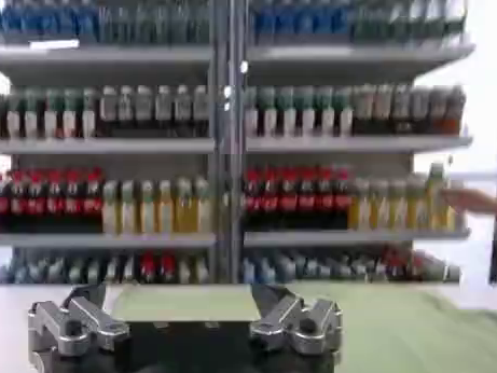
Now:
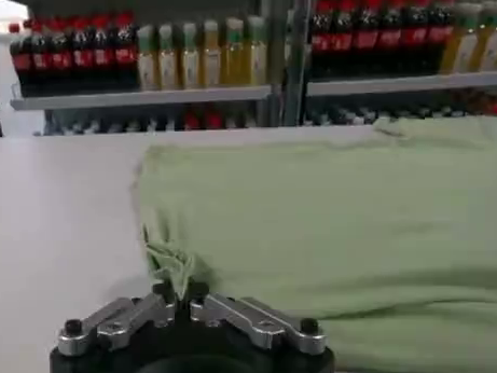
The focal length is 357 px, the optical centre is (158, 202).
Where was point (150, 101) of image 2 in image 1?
[112, 244]
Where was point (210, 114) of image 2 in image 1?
[165, 257]
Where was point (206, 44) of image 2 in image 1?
[161, 200]
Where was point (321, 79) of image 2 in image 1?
[257, 231]
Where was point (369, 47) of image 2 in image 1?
[291, 210]
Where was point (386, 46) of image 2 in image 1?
[304, 209]
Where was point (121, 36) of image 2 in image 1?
[89, 188]
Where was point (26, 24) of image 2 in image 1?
[8, 174]
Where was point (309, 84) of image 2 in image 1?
[246, 236]
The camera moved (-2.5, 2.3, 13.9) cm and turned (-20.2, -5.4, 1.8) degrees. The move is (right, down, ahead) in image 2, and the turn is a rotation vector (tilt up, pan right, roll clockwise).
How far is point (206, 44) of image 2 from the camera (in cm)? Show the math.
Match in image 1: (161, 200)
Lens distortion: small
Corrected for the turn = (161, 200) rotated by (20.2, 5.4, -1.8) degrees = (194, 67)
Shift in y = 67 − 44 = 23 px
Pixels from centre = 67 − 202 = -135 px
Depth = (focal length × move down − pixels from centre × move ahead) ÷ shift = (357 × 2.3 − (-135) × 13.9) ÷ 23 = (821.1 − (-1876.5)) ÷ 23 = 2697.6 ÷ 23 = 117.3 cm
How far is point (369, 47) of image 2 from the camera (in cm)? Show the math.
Match in image 1: (291, 210)
Lens distortion: small
Corrected for the turn = (291, 210) rotated by (20.2, 5.4, -1.8) degrees = (339, 72)
Shift in x = 339 − 369 = -30 px
Pixels from centre = 339 − 158 = 181 px
Depth = (focal length × move right − pixels from centre × move ahead) ÷ shift = (357 × (-2.5) − 181 × 13.9) ÷ (-30) = (-892.5 − 2515.9) ÷ (-30) = -3408.4 ÷ (-30) = 113.6 cm
